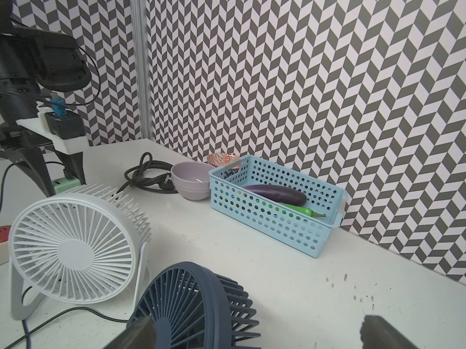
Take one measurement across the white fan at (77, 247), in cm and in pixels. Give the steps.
Physical size ≈ 13.0 cm
Edges: (69, 190), (85, 303)
Size in the image = sqrt((85 - 69)^2 + (303 - 190)^2) = 114 px
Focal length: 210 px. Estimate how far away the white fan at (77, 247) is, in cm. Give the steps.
Distance from the camera = focal length * physical size / size in the image = 210 * 13.0 / 114 = 23.9 cm
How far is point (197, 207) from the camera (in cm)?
51.0
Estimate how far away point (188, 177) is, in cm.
57.8
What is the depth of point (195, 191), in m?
0.512
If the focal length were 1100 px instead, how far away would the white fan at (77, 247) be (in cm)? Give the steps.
Distance from the camera = focal length * physical size / size in the image = 1100 * 13.0 / 114 = 125.4 cm
